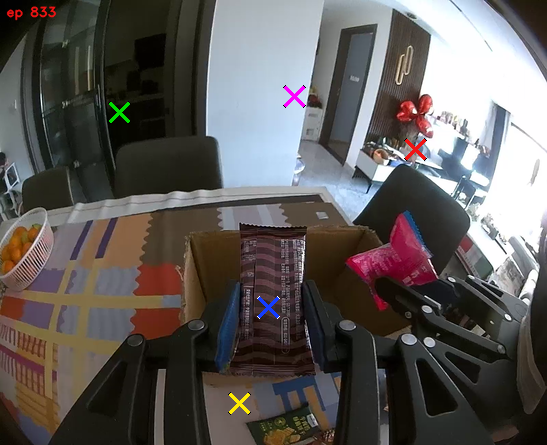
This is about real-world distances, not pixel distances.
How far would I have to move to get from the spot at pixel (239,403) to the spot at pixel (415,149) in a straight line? My estimate is 2.879 m.
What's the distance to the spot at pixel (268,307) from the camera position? Around 0.109 m.
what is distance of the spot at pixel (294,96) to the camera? The camera is 1.065 m from the spot at pixel (294,96).
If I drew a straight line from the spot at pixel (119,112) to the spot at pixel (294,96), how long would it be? 2.829 m or so.
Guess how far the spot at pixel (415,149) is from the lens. Estimated at 2.013 m.
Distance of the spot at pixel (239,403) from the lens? I'd say 0.209 m.
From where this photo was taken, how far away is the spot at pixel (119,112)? Approximately 2.162 m.
